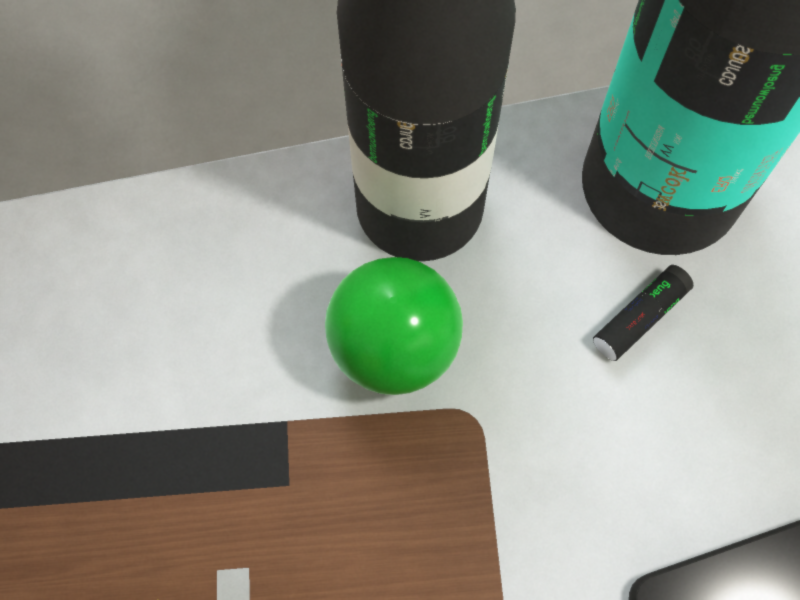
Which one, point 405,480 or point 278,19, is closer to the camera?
point 405,480

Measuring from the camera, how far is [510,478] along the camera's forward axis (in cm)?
40.1

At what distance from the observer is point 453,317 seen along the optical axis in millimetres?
381

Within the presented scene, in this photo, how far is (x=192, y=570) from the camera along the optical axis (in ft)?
1.27

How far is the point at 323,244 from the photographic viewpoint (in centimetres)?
44.1

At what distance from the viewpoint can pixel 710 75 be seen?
1.047 feet

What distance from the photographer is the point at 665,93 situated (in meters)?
0.34

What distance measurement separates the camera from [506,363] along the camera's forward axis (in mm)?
420

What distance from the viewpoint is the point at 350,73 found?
32.8 cm

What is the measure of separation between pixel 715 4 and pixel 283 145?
58.8 centimetres

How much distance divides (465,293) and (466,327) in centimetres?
1.6

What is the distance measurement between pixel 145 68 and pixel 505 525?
1.545 feet

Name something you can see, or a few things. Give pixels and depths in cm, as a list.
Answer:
- battery [643,312]: 41.3 cm

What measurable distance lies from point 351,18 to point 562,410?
0.19 meters

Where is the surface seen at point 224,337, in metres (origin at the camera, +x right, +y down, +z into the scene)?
(-0.078, 0.017, 0.425)

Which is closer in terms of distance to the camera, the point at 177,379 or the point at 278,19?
the point at 177,379

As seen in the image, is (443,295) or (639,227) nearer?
(443,295)

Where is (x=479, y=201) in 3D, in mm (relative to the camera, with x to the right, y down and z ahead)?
(34, -42, 412)
